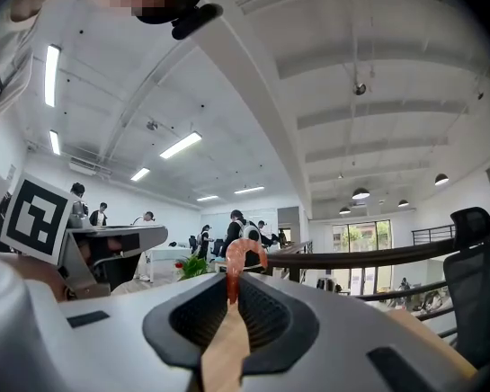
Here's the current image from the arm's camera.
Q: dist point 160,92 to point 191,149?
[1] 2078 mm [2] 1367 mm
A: 1
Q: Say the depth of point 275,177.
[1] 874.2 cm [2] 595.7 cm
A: 2
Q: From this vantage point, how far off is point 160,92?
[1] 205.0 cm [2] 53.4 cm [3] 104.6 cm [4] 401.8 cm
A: 1
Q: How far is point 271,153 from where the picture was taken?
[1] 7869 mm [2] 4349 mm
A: 2
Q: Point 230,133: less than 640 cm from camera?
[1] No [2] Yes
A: 2
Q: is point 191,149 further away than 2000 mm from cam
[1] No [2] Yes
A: 2
